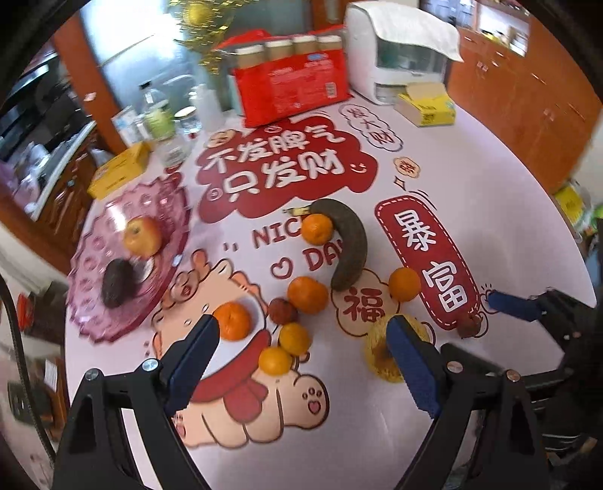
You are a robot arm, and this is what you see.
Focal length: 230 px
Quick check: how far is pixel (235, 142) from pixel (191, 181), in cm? Around 13.4 cm.
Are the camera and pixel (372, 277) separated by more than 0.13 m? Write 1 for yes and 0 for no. 1
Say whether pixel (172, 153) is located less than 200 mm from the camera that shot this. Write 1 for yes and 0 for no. 0
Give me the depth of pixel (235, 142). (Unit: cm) Around 45.2 cm.
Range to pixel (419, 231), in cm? Around 30.1 cm.
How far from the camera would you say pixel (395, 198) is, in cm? Around 33.3 cm.
